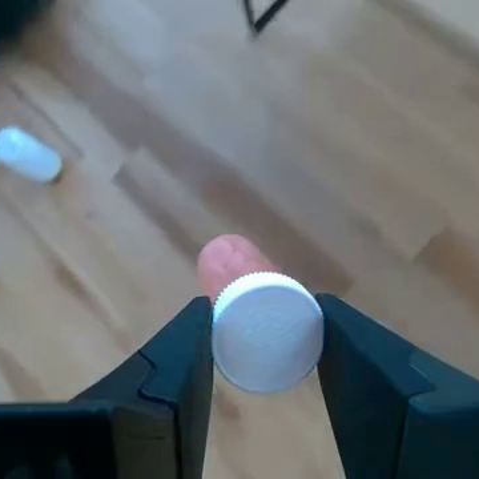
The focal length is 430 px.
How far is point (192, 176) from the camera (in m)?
0.39
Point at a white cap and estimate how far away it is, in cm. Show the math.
Position in the image: (268, 314)
Opposite edges: (267, 273), (267, 393)
Size in pixels = 393 − 273 = 120 px
Physical size ≈ 2.6 cm
Distance = focal length × physical size / size in pixels = 430 × 2.6 / 120 = 9.3 cm
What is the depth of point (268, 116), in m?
0.39
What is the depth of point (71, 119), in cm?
43.0
